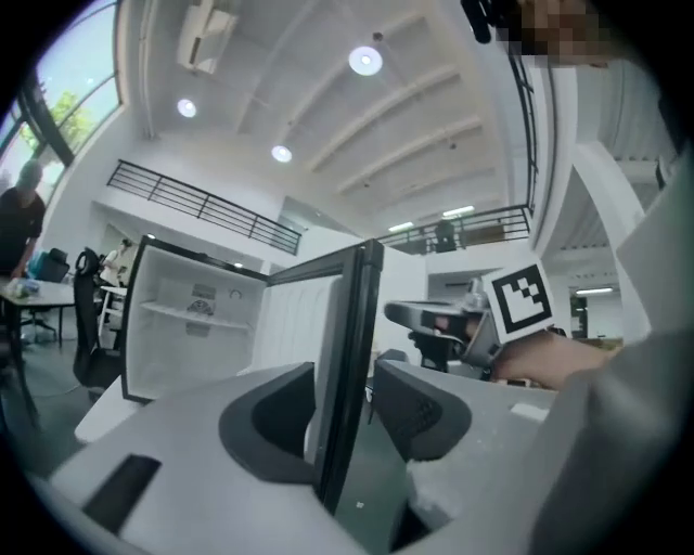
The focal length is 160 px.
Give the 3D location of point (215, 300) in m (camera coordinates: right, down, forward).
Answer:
(-0.512, 0.087, 0.539)

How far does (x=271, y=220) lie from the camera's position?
4685 mm

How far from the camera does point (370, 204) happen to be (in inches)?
252.12

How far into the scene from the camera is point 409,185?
5.21 metres

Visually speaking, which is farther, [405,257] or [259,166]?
[259,166]

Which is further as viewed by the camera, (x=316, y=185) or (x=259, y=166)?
(x=316, y=185)

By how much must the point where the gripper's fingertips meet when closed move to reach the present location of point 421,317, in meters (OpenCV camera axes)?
(0.079, -0.008, 0.070)

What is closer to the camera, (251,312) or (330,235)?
(251,312)

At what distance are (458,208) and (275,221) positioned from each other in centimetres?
652.4

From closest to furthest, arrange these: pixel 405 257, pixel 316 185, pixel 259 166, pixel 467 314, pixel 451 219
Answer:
pixel 467 314 → pixel 405 257 → pixel 451 219 → pixel 259 166 → pixel 316 185

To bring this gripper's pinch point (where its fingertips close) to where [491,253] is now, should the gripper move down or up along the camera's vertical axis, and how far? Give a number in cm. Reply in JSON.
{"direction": "up", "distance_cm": 55.6}

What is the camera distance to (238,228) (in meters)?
4.12

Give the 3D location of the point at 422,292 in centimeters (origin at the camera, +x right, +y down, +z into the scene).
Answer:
(101.5, 18.3, 207.9)

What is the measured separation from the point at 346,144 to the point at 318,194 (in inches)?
82.81

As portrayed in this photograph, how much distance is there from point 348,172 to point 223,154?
415.5 cm

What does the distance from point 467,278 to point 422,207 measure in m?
3.84

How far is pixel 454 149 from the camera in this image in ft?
11.44

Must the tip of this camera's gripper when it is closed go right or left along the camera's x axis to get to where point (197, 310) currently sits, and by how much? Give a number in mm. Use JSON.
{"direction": "left", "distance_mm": 567}

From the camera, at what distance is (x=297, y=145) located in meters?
4.39

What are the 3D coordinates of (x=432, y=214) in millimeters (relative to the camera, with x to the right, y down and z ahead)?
(3422, -2585, 5893)

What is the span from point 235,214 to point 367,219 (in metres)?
5.30

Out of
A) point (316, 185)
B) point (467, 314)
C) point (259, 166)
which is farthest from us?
point (316, 185)

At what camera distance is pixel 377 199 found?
6106 mm

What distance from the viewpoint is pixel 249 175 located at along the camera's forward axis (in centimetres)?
419.5

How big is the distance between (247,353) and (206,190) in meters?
5.25

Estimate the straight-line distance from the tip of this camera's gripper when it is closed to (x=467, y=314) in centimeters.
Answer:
13.1

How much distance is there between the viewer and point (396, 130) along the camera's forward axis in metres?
3.62
